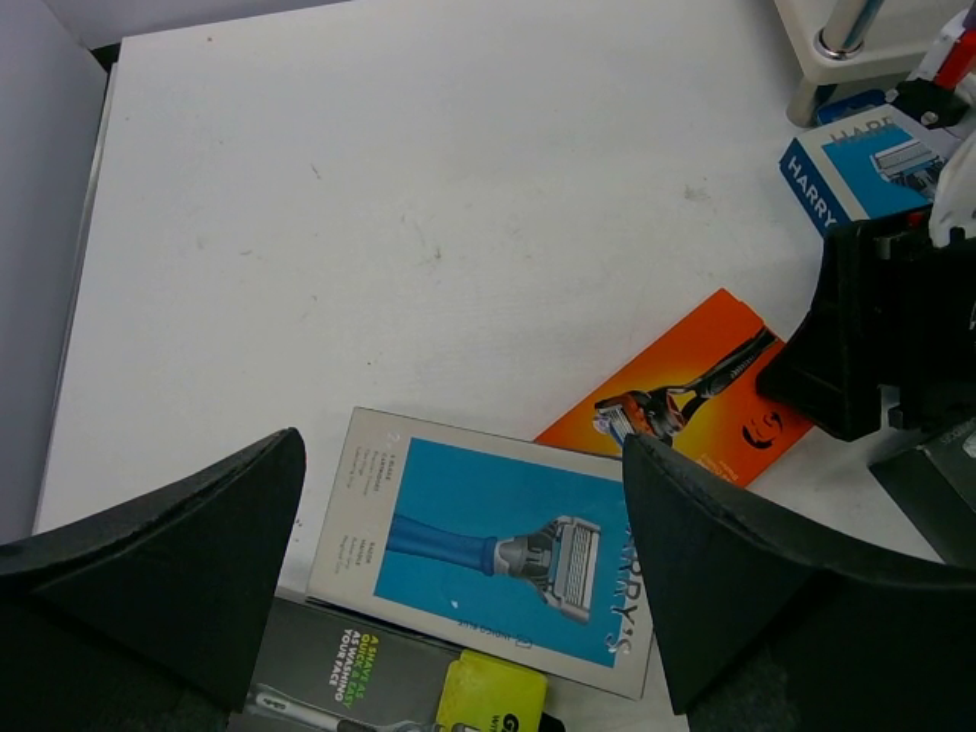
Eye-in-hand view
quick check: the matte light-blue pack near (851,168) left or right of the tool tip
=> Easy: right.
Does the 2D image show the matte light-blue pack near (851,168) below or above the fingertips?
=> The matte light-blue pack near (851,168) appears above the fingertips in the 2D image.
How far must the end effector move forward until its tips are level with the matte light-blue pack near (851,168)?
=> Looks like 28 cm.
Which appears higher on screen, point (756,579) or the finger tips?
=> The finger tips are higher in the frame.
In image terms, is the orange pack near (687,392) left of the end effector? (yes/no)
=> No.
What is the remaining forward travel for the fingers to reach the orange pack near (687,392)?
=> I'd say 14 cm.
